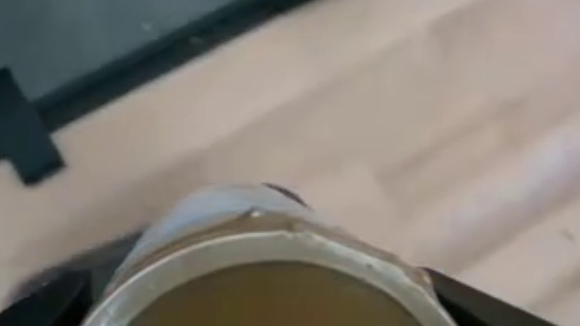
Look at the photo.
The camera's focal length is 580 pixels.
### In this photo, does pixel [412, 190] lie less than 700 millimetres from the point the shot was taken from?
yes

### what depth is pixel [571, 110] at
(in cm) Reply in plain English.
Seen from the camera, pixel [571, 110] lies at a depth of 40 centimetres.

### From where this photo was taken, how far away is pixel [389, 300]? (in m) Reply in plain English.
From the viewpoint of this photo, pixel [389, 300] is 0.08 metres away.

